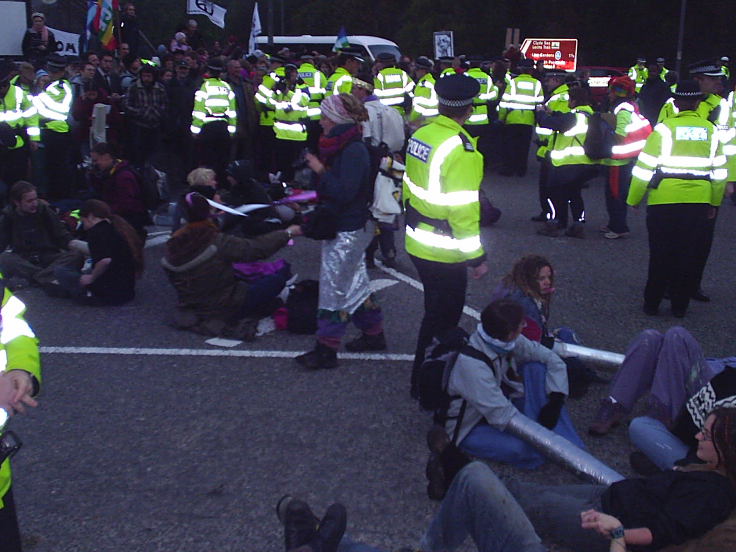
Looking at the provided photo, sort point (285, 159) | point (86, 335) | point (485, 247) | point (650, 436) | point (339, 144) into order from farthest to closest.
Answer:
point (285, 159) > point (485, 247) > point (86, 335) > point (339, 144) > point (650, 436)

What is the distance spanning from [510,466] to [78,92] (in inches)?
421

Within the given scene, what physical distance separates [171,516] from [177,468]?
495 mm

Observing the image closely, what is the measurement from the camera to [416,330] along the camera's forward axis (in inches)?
277

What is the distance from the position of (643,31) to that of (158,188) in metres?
27.8

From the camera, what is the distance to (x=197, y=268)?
6895 mm

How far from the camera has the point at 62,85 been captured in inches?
463

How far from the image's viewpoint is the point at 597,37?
36300mm

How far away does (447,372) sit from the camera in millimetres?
4738

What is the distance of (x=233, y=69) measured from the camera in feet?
44.3

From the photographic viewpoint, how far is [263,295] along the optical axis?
23.2ft

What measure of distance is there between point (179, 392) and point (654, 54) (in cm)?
3138

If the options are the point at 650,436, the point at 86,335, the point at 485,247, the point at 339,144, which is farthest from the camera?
the point at 485,247

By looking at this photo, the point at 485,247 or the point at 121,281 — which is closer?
the point at 121,281

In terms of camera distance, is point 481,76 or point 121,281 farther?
point 481,76

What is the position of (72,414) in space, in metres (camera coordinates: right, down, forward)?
(-1.80, 0.84, 5.44)

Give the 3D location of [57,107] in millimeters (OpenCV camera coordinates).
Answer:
(-4089, -2225, 11585)

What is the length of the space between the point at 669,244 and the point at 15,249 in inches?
234

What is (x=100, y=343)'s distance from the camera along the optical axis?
6.75 metres

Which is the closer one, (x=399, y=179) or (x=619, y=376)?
(x=619, y=376)

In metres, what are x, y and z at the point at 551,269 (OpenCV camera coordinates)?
(1.17, -0.04, 5.53)

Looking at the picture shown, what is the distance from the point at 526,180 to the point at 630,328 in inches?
318

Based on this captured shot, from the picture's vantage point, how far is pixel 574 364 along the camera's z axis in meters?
5.73
